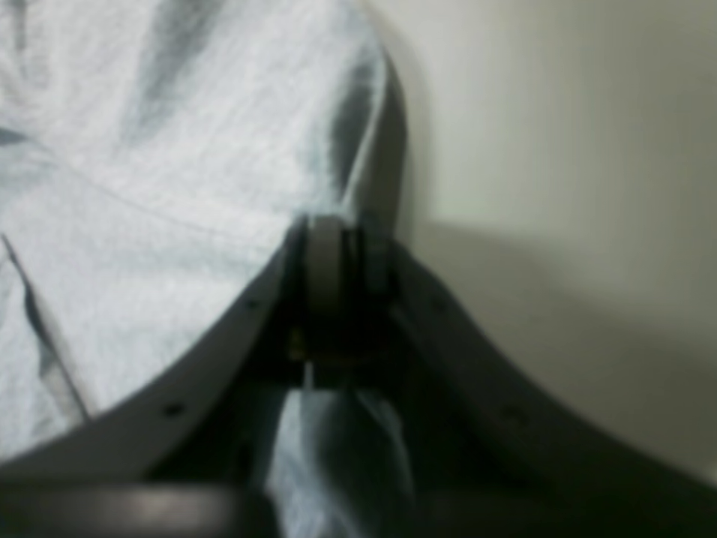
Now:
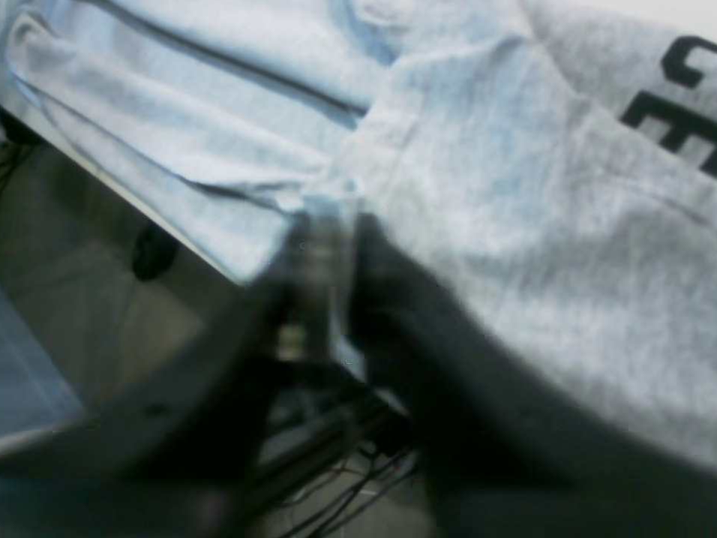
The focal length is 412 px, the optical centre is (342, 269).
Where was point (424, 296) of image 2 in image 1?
on the gripper
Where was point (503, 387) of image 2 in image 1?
on the gripper
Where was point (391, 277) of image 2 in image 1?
on the gripper
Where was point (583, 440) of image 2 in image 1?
on the gripper
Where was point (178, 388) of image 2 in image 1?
on the gripper
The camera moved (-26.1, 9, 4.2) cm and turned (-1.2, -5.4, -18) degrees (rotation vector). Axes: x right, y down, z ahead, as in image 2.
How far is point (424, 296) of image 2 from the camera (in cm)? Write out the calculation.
In image 1: it moves with the camera, so can't triangulate
Estimated depth ≈ 8.4 cm
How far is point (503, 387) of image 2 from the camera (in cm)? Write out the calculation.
In image 1: it moves with the camera, so can't triangulate
Estimated depth ≈ 6.2 cm
